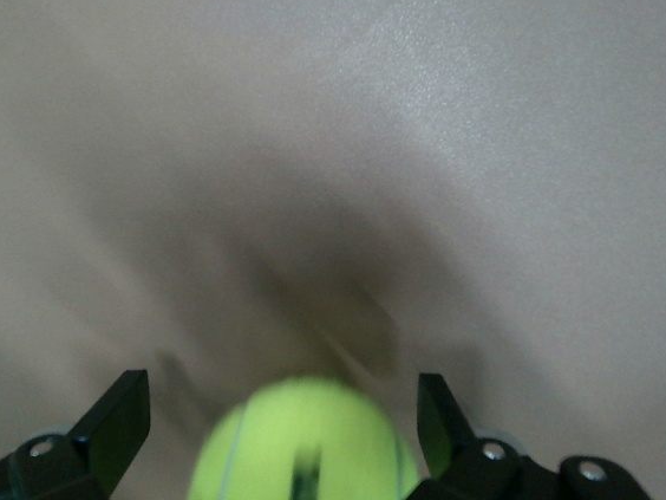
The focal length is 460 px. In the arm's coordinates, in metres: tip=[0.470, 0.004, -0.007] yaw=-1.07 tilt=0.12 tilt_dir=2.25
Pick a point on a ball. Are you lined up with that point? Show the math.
Ball: pixel (304, 447)
Spot straight below the gripper: (288, 384)
Gap right in the picture ≈ 0.011 m
Gap up in the picture ≈ 0.006 m (as if seen from straight overhead; perspective puts the point's pixel below the landing spot)
Picture right, in the arm's axes = (cos(yaw), sin(yaw)) = (cos(-1.07), sin(-1.07)) = (0.480, -0.877)
Picture up, in the arm's axes = (-sin(yaw), cos(yaw)) = (0.877, 0.480)
Move = gap right * picture right + gap up * picture up = 0.011 * (0.480, -0.877) + 0.006 * (0.877, 0.480) = (0.011, -0.007) m
Target = tip + move = (0.470, 0.004) + (0.011, -0.007) = (0.481, -0.003) m
Distance to move = sqrt(0.011^2 + (-0.007)^2) = 0.013 m
Lined up (within 0.02 m)? 0.013 < 0.02, so yes
